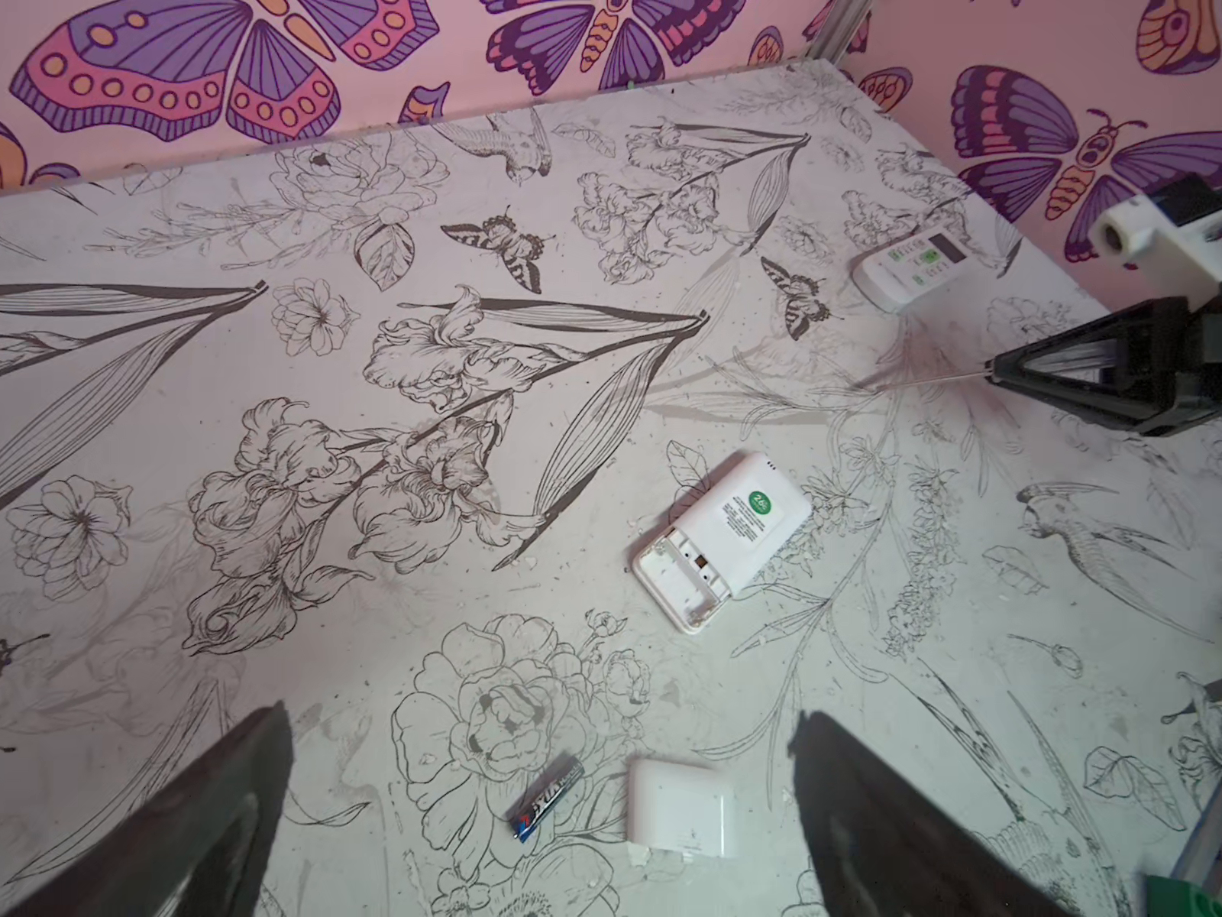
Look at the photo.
At full length, the white cover measures close to 6 centimetres.
The 3D distance between the white remote control at (722, 539) and the white cover at (682, 808) comes to 14 centimetres.
Comparing how far the white remote control and the white cover are from the camera, the farther is the white remote control.
